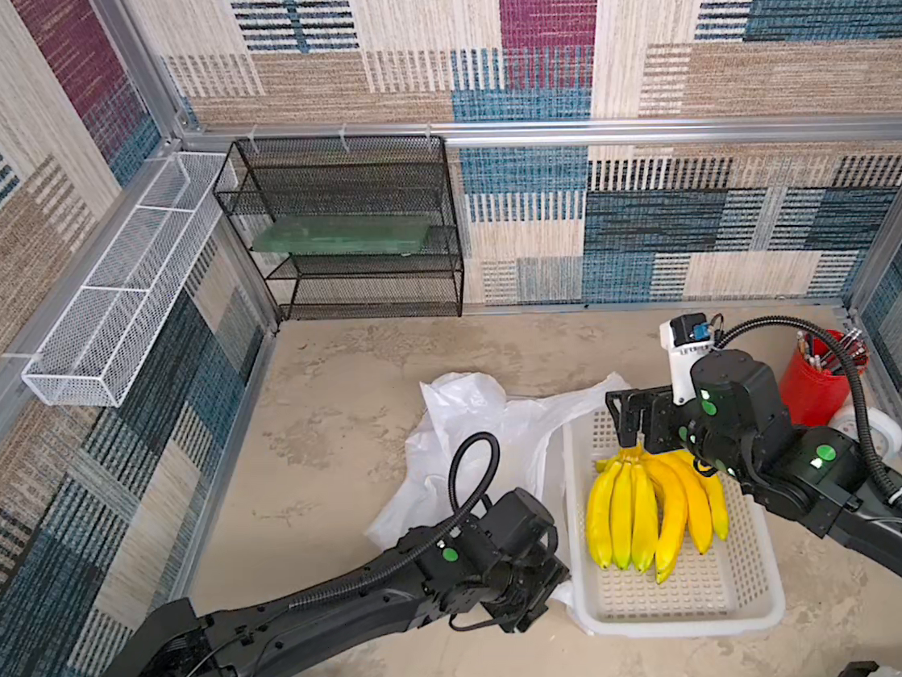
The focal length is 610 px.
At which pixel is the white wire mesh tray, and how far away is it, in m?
(143, 291), 0.722 m
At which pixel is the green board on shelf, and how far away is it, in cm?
(286, 236), 100.9 cm
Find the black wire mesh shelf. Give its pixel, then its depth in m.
(338, 236), 0.958 m
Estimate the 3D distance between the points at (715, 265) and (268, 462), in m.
0.90
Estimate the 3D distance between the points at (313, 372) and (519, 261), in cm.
44.1
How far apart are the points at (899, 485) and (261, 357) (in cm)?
112.5
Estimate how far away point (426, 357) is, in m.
1.17
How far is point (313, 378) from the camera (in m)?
1.14
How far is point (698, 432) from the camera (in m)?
0.61
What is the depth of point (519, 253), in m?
1.18
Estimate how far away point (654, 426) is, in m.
0.65
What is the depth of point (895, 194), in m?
1.08
